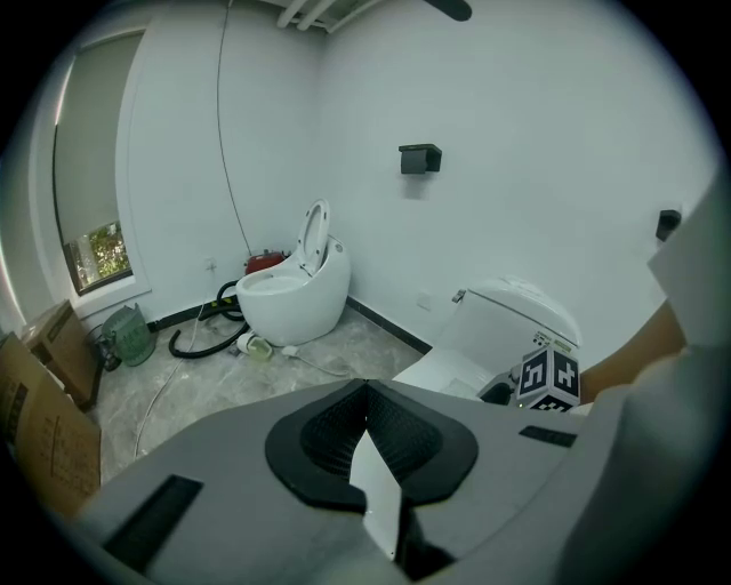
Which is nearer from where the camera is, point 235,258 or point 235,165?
point 235,165

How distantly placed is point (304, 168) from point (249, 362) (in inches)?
64.76

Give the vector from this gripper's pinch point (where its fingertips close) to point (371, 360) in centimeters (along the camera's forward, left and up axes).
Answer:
(90.1, -2.8, -37.5)

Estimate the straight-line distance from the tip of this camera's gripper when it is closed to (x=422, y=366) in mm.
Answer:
373

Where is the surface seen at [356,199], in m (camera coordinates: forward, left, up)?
(1.128, 0.064, 0.645)

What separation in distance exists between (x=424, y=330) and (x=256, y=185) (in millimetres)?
1717

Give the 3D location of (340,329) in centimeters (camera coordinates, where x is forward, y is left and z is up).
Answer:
(124.6, 18.5, -28.8)

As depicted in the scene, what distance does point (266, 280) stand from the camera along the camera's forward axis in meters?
1.076

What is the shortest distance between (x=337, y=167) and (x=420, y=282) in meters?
1.074

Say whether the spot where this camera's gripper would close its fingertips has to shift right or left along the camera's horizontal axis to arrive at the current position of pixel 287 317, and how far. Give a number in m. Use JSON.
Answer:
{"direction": "left", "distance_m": 0.436}

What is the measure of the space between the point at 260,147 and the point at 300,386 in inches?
69.73

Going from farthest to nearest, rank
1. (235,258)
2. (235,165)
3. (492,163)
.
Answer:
1. (235,258)
2. (235,165)
3. (492,163)

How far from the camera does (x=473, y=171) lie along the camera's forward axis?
60.5cm

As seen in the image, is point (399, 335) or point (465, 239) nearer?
point (465, 239)

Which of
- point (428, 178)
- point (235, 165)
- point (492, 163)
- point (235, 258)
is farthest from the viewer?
point (235, 258)

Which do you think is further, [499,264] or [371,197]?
[371,197]

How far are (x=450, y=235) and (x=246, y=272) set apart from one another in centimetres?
141.8

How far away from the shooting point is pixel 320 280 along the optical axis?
908mm

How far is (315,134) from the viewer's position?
121.0cm

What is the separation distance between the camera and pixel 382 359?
3.351 ft

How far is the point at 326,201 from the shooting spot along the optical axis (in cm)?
88.6

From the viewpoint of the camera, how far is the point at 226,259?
1.226m

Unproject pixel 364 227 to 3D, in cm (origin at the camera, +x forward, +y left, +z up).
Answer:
(115.5, 0.7, 43.8)

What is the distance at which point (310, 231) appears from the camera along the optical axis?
1068mm

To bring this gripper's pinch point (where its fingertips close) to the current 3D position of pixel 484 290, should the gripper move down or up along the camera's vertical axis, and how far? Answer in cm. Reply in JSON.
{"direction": "up", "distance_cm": 5.3}

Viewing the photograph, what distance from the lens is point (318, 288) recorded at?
91.6 centimetres

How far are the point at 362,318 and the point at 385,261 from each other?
53.3 centimetres
